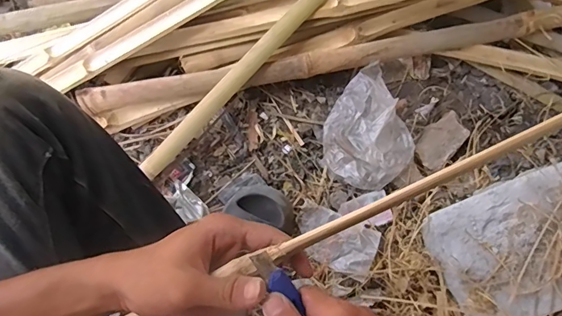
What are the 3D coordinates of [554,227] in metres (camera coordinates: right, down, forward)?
(0.413, 0.104, 0.603)

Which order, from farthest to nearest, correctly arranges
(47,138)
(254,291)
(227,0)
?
1. (227,0)
2. (47,138)
3. (254,291)

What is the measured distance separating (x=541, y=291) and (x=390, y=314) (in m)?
0.23

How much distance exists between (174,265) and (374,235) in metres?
0.45

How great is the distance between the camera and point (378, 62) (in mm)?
752

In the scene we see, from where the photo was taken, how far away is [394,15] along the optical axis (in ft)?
2.43

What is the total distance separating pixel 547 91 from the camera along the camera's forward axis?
0.75 m

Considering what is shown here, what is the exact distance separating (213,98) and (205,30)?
128mm

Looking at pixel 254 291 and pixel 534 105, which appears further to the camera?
pixel 534 105

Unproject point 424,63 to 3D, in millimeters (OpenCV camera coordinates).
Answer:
(283, -185, 790)

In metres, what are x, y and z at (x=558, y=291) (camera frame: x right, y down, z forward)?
(0.407, 0.195, 0.587)

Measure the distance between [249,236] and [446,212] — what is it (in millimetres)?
432

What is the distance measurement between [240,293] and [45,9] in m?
0.74

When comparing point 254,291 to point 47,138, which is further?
point 47,138

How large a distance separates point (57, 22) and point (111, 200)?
1.635 ft

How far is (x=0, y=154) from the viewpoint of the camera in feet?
1.26

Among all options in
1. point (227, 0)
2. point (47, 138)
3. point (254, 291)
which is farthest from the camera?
point (227, 0)

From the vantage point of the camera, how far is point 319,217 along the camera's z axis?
28.52 inches

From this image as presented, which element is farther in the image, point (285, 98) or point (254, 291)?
point (285, 98)

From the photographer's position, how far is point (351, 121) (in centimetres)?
71.4

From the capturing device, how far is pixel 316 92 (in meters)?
0.80

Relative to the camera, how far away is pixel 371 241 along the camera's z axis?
68.1 cm

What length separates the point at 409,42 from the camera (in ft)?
2.44
